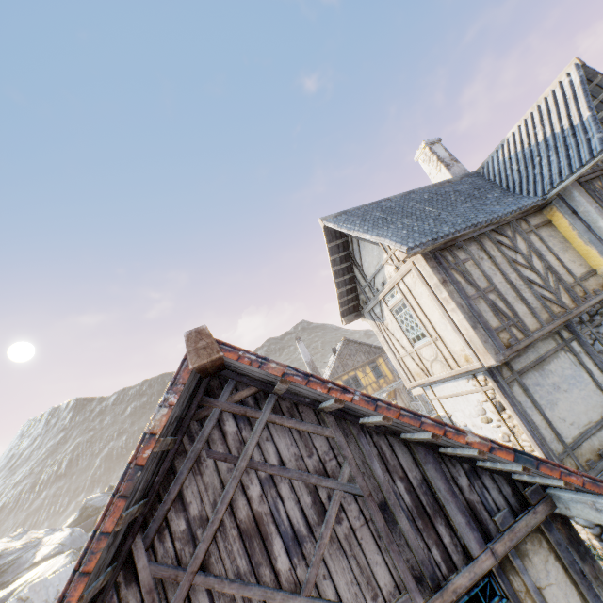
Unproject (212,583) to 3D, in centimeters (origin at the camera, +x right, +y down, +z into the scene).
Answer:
(-73, 233, 248)

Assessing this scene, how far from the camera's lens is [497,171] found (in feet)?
35.5

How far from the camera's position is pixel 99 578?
7.02 ft

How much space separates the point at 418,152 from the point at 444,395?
10336mm

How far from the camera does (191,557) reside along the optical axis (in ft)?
8.38

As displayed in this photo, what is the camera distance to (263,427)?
301 centimetres

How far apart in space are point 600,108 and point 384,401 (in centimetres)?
1252

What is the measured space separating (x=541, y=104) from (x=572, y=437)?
9854 millimetres

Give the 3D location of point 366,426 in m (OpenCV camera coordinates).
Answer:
(0.69, 1.32, 3.18)

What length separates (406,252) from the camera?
6938 millimetres

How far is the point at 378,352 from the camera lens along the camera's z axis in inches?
1157

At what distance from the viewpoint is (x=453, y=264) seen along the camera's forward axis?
7.45 meters

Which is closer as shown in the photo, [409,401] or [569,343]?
[569,343]

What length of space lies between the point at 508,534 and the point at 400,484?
44.8 inches

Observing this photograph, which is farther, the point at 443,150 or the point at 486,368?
the point at 443,150

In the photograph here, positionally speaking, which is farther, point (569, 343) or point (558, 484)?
point (569, 343)

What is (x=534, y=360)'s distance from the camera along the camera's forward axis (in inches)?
293

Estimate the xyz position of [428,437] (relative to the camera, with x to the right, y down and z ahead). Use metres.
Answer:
(1.13, 1.22, 2.69)

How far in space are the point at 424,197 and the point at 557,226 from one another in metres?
3.83

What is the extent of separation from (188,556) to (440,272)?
7086 millimetres

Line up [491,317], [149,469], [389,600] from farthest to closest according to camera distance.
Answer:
[491,317], [389,600], [149,469]

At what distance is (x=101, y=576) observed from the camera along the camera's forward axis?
2.18 metres

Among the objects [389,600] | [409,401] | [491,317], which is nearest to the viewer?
[389,600]
